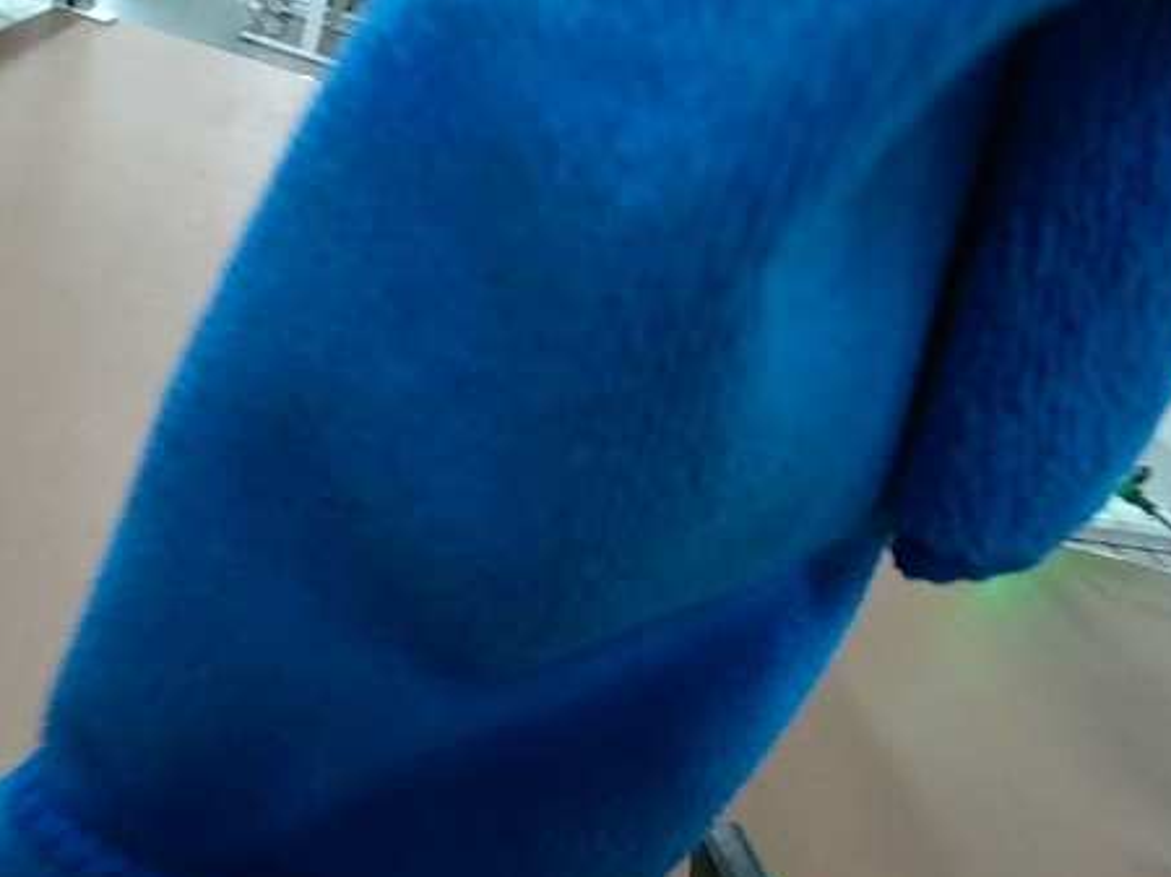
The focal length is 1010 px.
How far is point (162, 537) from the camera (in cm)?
9.0
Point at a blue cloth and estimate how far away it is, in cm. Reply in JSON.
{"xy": [748, 222], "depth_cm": 7.4}
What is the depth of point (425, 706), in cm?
9.8
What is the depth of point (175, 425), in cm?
8.7
